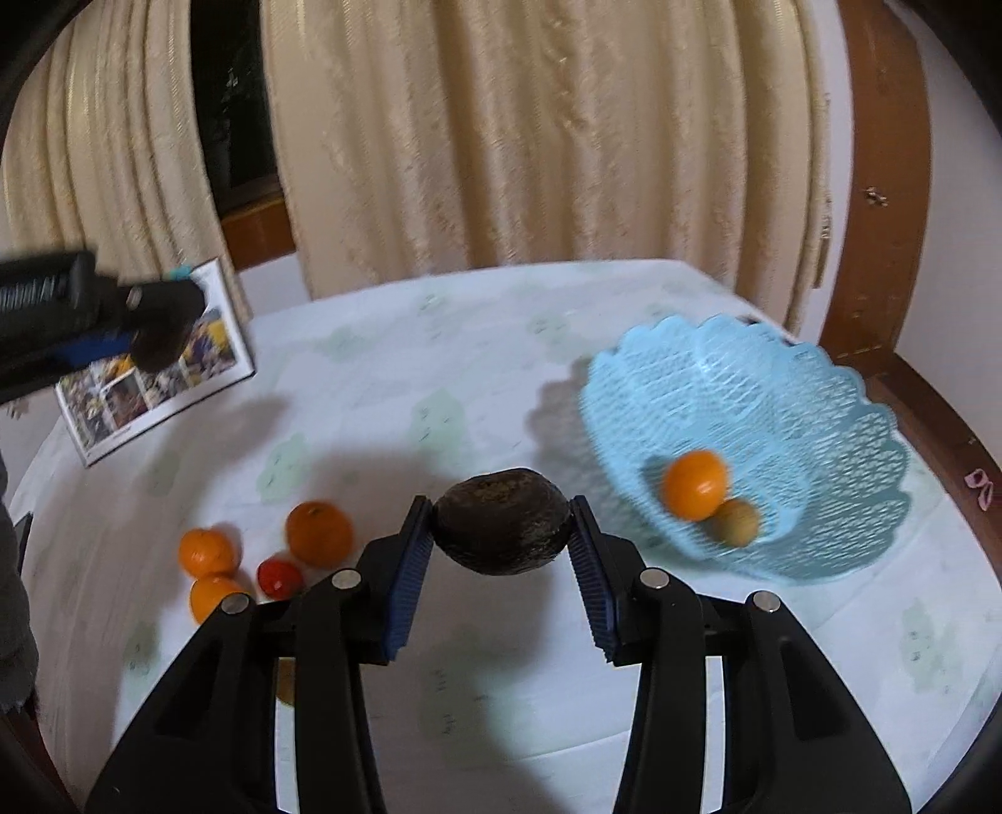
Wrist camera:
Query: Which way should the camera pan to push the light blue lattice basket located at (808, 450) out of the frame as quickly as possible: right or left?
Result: Left
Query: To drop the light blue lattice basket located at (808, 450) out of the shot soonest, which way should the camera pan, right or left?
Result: Left
